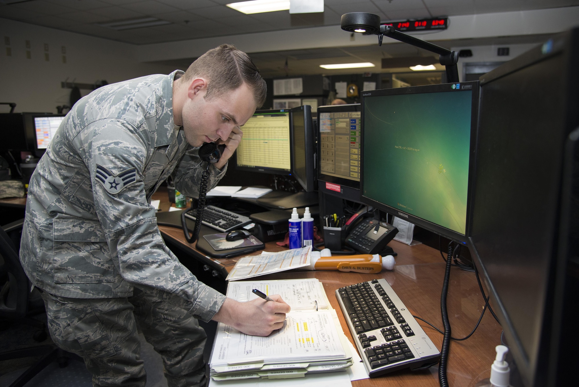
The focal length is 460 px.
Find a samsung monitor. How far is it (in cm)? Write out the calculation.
Position in the image: (420, 154)
Endpoints: (414, 86), (428, 229)
Apparent span = √((428 − 414)² + (229 − 86)²) = 144 px
Physical span ≈ 35.8 cm
Depth = focal length × physical span / apparent span = 460 × 35.8 / 144 = 114.4 cm
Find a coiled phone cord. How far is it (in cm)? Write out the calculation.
Position in the image: (198, 208)
Endpoints: (188, 242), (209, 163)
Apparent span = √((209 − 188)² + (242 − 163)²) = 82 px
Physical span ≈ 28.5 cm
Depth = focal length × physical span / apparent span = 460 × 28.5 / 82 = 159.9 cm
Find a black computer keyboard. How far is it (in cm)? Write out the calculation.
Position in the image: (384, 330)
Endpoints: (347, 287), (420, 369)
Apparent span = √((420 − 347)² + (369 − 287)²) = 110 px
Physical span ≈ 23.3 cm
Depth = focal length × physical span / apparent span = 460 × 23.3 / 110 = 97.4 cm
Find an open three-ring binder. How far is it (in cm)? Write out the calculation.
Position in the image: (286, 343)
Endpoints: (211, 354), (338, 322)
Apparent span = √((338 − 211)² + (354 − 322)²) = 131 px
Physical span ≈ 27.4 cm
Depth = focal length × physical span / apparent span = 460 × 27.4 / 131 = 96.2 cm
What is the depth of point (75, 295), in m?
1.274
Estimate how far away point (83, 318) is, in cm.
129.9
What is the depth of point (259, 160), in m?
2.203
